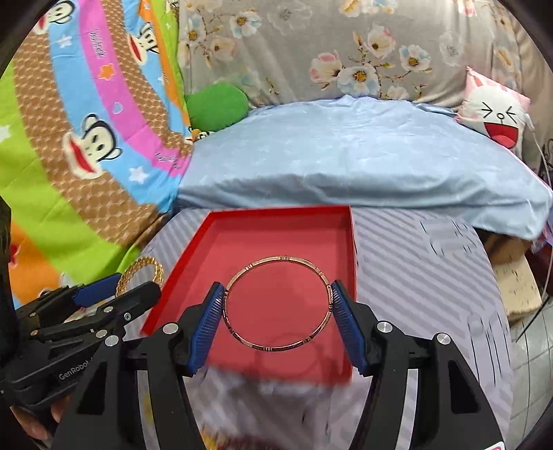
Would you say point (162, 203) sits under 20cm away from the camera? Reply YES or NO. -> NO
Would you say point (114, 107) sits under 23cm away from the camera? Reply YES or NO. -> NO
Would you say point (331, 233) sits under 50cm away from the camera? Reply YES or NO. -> YES
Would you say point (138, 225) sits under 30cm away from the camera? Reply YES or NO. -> NO
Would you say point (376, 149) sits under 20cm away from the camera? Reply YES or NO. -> NO
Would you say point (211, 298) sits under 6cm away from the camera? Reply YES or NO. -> NO
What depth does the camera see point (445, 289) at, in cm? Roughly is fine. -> 21
